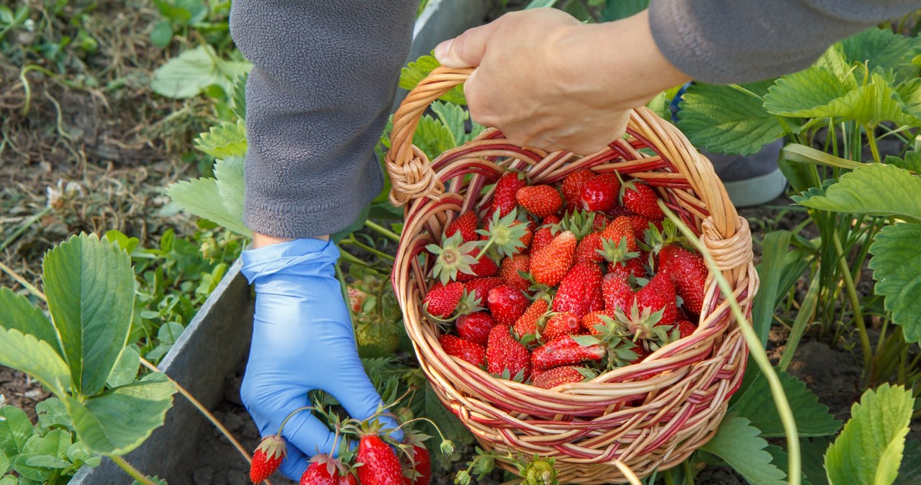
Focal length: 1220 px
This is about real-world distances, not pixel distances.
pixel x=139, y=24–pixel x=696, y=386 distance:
79.5 cm
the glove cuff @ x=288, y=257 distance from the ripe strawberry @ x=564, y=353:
20.8 cm
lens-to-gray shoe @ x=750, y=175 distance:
108.7 cm
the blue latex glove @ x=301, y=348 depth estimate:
84.9 cm
